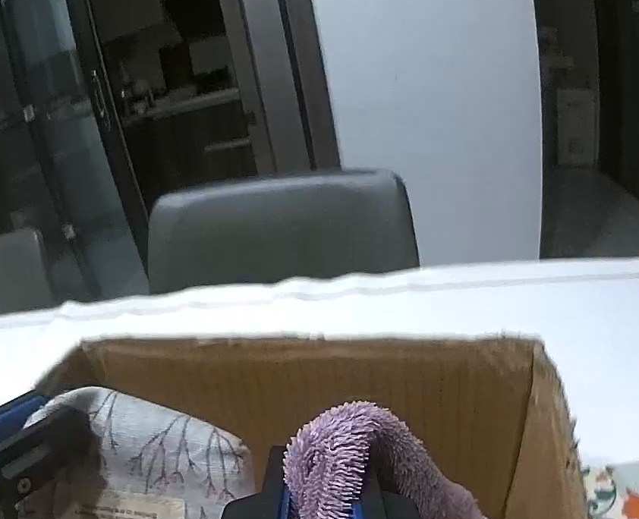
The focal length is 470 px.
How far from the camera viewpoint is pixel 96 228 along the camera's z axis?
1666 millimetres

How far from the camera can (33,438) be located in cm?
11.8

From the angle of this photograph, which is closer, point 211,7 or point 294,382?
point 294,382

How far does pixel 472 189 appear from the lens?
1298 mm

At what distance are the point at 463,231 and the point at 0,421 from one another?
1.356 meters

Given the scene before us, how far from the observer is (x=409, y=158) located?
1.286m

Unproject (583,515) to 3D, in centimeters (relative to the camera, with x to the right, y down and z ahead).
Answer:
(7.4, 6.7, 9.9)

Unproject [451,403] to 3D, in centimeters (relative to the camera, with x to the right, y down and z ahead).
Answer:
(5.7, 6.0, 18.8)

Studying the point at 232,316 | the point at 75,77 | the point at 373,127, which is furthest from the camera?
the point at 75,77

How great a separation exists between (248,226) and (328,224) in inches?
4.13

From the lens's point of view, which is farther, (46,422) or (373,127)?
(373,127)

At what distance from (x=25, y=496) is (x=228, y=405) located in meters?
0.120

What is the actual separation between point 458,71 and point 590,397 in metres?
1.047

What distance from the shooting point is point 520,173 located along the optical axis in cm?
125.4

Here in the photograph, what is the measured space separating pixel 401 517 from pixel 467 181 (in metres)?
1.304

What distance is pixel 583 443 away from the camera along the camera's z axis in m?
0.280

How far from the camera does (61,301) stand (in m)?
0.678

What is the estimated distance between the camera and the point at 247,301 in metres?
0.540

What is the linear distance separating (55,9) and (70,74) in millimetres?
261

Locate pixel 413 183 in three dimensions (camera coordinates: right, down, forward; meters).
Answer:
(0.269, -0.223, 1.318)

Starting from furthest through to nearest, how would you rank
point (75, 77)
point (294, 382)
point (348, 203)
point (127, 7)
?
point (127, 7)
point (75, 77)
point (348, 203)
point (294, 382)

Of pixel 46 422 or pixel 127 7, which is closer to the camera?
pixel 46 422

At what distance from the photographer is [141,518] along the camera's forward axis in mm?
122
